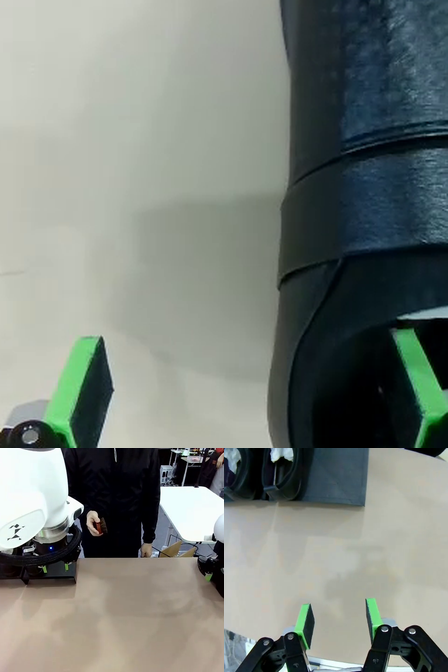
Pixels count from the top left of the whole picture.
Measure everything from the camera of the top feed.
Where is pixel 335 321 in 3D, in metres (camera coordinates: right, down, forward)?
(0.024, 0.022, 0.110)

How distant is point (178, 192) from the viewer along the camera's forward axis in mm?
197

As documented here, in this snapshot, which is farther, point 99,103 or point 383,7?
point 99,103

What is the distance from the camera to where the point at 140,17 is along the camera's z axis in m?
0.17

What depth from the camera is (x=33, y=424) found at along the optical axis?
3.73 inches

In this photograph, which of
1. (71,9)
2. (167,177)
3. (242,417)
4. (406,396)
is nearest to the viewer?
(406,396)

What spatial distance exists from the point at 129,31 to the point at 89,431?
13.1 centimetres

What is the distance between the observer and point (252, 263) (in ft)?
0.69

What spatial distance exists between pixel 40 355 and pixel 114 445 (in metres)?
0.07

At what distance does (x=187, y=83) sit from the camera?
17.9 centimetres

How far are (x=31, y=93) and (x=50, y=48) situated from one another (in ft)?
0.06

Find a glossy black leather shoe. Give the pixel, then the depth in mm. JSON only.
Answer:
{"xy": [404, 119], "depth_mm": 108}

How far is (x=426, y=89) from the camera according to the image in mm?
108

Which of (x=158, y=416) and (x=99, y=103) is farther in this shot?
(x=158, y=416)

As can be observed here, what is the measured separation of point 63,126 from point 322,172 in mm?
111

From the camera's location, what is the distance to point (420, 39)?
0.11 m

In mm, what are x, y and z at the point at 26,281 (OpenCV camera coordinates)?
(-88, 26, 218)

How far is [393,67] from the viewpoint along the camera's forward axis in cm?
11.1
